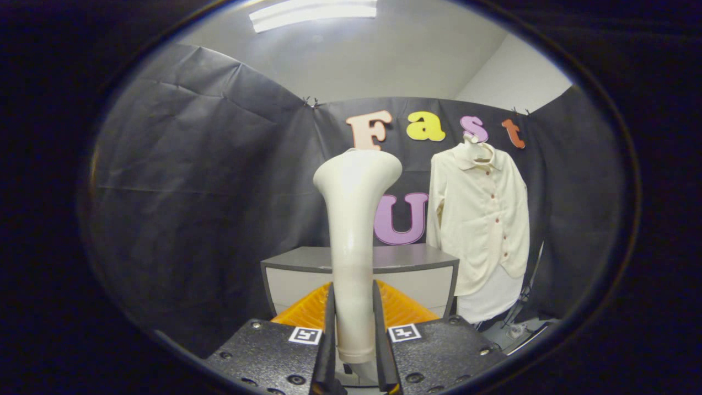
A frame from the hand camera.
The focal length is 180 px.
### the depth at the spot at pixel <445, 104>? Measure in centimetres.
97.8 centimetres.

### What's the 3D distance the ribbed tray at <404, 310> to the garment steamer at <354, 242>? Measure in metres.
Close to 0.071 metres.

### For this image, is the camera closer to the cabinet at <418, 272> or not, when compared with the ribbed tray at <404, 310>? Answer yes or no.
no

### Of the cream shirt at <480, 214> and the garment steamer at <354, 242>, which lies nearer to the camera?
It looks like the garment steamer is nearer.

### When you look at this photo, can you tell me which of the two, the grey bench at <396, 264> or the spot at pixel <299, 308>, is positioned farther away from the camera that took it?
The grey bench at <396, 264>, by depth.

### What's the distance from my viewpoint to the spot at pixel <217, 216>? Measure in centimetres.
I'd estimate 43.1 centimetres.

